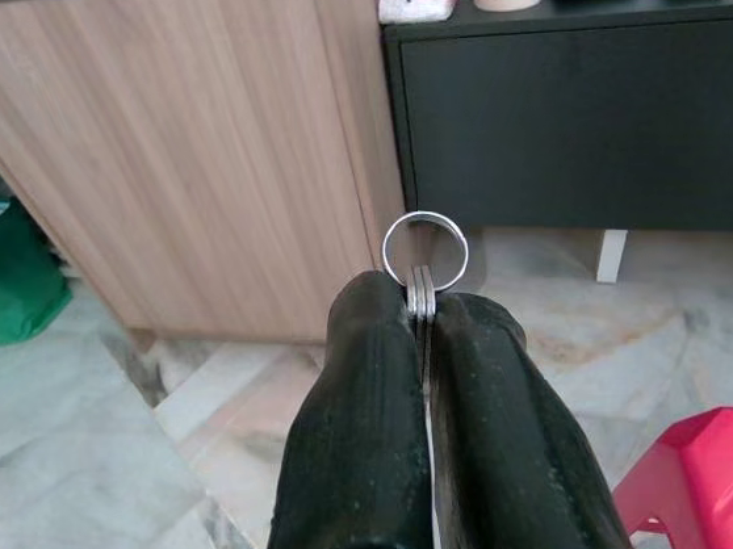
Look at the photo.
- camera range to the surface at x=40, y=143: 781 mm.
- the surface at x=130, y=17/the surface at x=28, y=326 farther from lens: The surface at x=28, y=326.
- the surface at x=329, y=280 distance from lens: 854 mm.
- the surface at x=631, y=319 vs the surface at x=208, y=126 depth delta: 297 mm.
